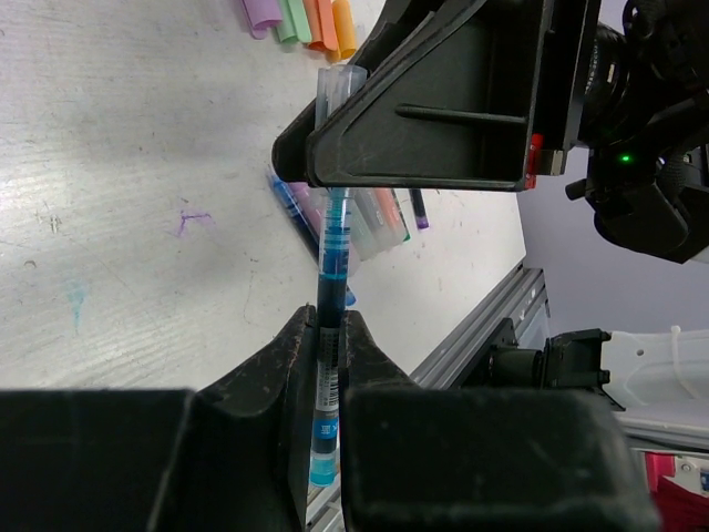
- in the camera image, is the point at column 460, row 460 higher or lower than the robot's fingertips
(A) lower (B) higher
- A
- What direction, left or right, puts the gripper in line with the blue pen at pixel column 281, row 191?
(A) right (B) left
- B
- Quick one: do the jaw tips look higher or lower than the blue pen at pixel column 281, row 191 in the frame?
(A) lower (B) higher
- A
